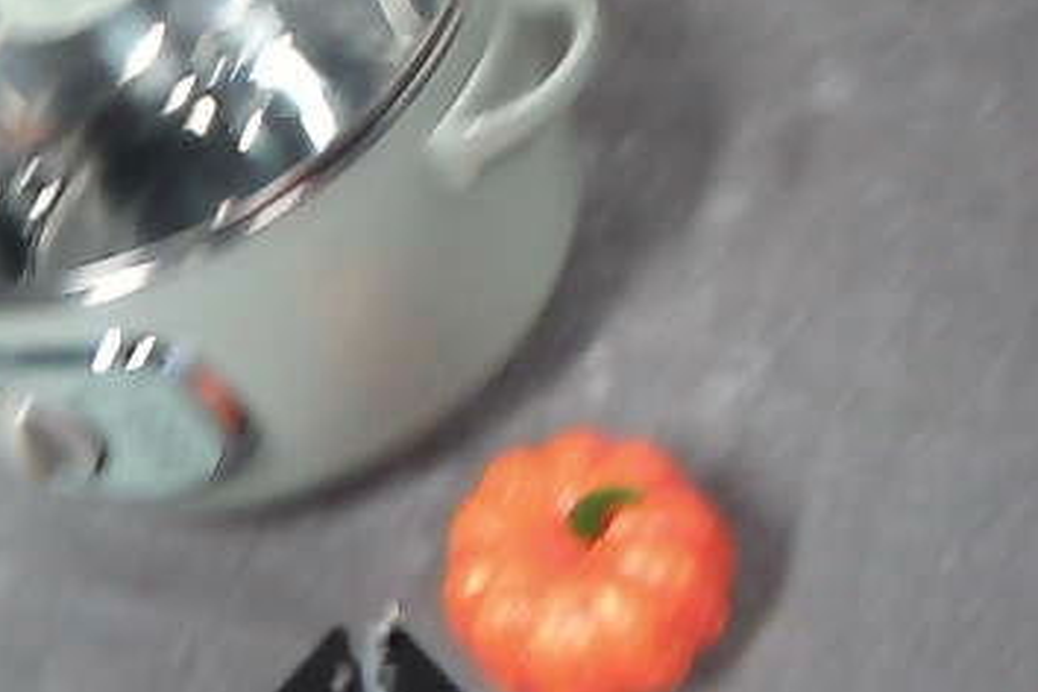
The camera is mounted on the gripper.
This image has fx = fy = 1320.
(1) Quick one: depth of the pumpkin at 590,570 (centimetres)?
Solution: 35.7
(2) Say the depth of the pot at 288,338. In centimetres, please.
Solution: 38.8
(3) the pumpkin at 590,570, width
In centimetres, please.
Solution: 7.8
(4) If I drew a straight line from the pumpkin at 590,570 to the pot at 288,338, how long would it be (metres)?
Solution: 0.110
